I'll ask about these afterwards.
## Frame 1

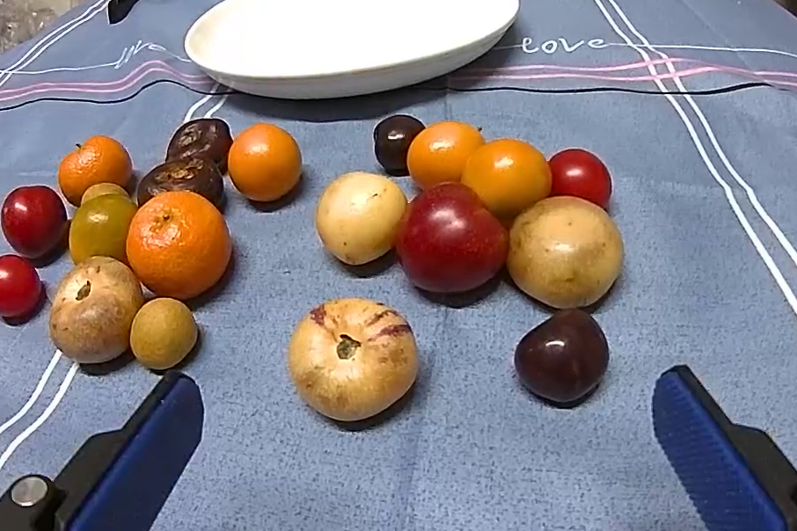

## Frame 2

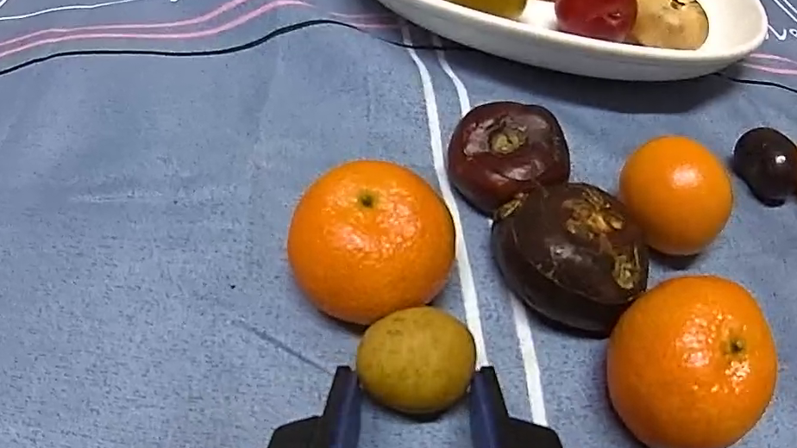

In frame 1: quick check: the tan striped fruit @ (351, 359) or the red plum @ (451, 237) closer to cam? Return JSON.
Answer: {"answer": "tan striped fruit"}
